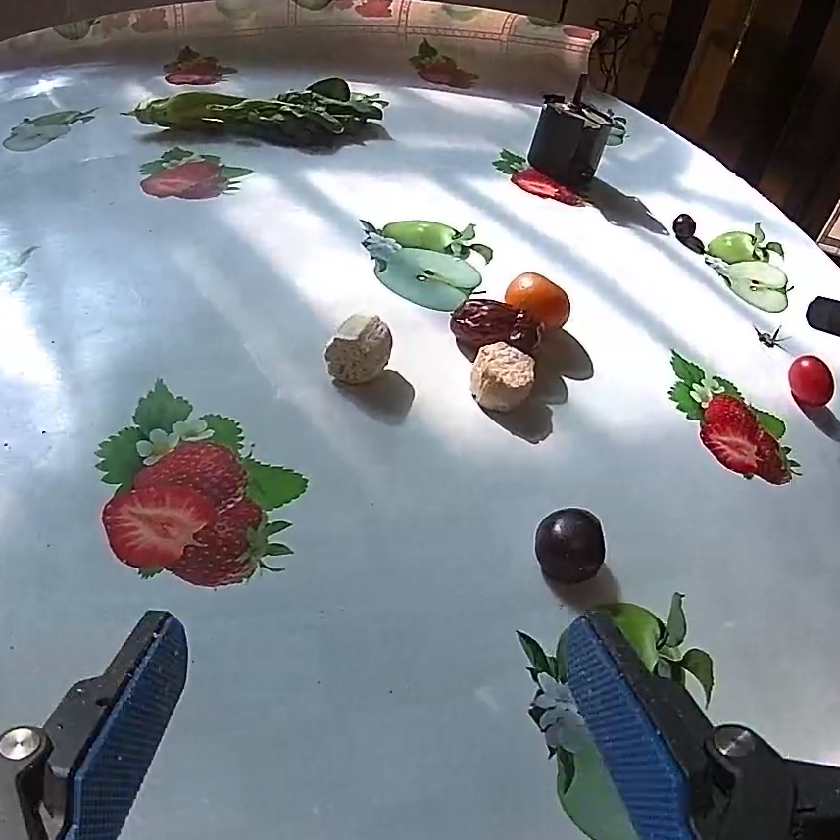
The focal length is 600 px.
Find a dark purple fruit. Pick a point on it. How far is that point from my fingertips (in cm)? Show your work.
Where the fingertips would meet: at (376, 613), depth ≈ 13.1 cm
Dark purple fruit: at (568, 545), depth ≈ 19.9 cm
Ahead = object depth - fingertip depth = 19.9 - 13.1 = 6.8 cm
Right of the fingertips ≈ 6.5 cm
Down from the fingertips ≈ -0.4 cm
Total distance = √(ahead² + right² + down²) = √(6.8² + 6.5² + (-0.4)²) = 9.4 cm
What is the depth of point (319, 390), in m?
0.249
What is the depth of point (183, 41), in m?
0.508
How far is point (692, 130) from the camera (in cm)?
110.8
